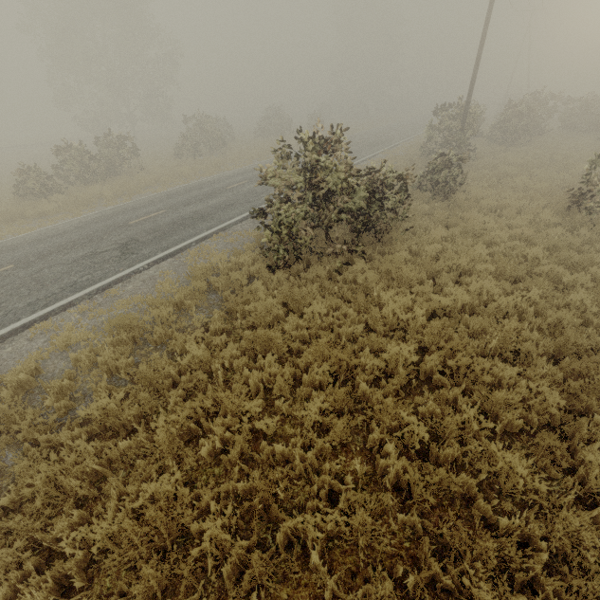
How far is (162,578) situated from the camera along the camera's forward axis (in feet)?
10.7

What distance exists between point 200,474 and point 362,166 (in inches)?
810

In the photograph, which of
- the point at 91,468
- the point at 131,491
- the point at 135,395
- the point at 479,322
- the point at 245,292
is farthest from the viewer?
the point at 245,292

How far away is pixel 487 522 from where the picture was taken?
3.69 metres

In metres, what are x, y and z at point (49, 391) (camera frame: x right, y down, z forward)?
(-4.22, 1.55, 5.13)

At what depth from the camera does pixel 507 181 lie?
1493 cm

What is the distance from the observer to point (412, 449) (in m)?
4.25

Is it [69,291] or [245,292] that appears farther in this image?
[69,291]

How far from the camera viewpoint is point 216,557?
3.57 m

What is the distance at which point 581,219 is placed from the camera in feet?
34.0

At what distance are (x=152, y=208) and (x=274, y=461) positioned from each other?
13.5m

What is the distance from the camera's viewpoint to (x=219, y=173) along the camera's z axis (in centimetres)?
2142

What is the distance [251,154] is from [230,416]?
25.0 m

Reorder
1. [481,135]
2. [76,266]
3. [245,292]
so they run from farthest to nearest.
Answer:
[481,135] > [76,266] > [245,292]

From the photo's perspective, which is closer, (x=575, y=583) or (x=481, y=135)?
(x=575, y=583)

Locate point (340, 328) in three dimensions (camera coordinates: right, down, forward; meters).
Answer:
(0.93, 0.65, 6.88)

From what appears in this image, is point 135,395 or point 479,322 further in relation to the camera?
point 479,322

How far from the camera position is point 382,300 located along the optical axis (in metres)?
6.78

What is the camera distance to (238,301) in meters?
7.17

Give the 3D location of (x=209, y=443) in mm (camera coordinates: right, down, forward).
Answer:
(-1371, 2160, 4577)
